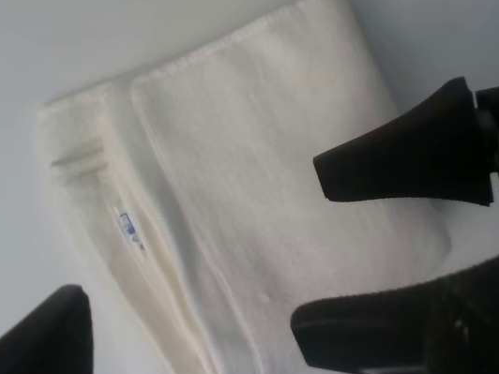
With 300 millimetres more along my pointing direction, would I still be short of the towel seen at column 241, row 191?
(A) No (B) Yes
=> A
